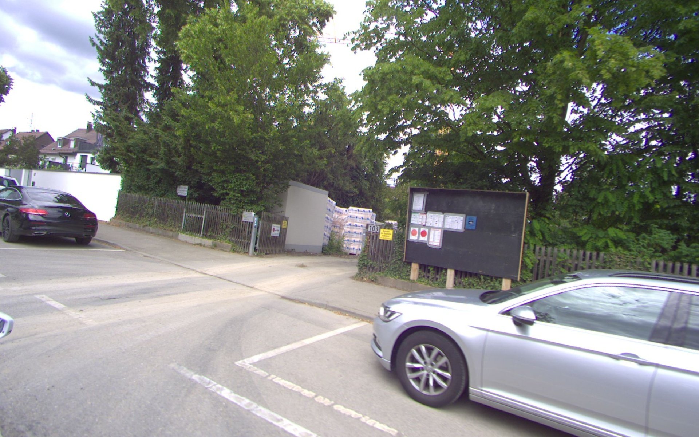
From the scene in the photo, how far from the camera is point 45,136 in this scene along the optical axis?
202 feet

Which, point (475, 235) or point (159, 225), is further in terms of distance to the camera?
point (159, 225)

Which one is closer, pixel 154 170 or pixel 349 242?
pixel 154 170

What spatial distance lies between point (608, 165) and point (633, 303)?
4.41 metres

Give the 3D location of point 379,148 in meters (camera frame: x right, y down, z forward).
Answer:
(0.73, -1.98, 9.18)

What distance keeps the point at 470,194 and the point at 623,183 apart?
2.84m

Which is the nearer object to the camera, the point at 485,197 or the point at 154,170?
the point at 485,197

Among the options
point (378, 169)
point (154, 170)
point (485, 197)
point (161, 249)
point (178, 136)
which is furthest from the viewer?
point (378, 169)

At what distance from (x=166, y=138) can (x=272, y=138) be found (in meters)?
4.48

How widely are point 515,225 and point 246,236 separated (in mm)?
8064

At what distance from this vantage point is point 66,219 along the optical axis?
359 inches

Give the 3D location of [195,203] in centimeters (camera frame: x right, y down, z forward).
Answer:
(-584, -89, 1347)

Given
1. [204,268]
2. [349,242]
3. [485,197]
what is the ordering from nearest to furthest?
[485,197]
[204,268]
[349,242]

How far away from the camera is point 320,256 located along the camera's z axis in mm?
14346

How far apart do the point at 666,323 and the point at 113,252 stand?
11184 millimetres

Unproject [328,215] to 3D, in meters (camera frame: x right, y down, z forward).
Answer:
(-1.15, -0.65, 18.06)

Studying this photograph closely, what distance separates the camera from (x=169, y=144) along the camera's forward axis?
13.0 meters

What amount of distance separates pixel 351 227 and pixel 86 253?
42.2ft

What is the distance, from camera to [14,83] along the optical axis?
19.2m

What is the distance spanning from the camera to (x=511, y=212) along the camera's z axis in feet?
24.3

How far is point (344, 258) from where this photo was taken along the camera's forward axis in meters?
16.4

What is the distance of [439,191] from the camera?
823 centimetres

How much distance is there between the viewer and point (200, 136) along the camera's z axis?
12.3 m
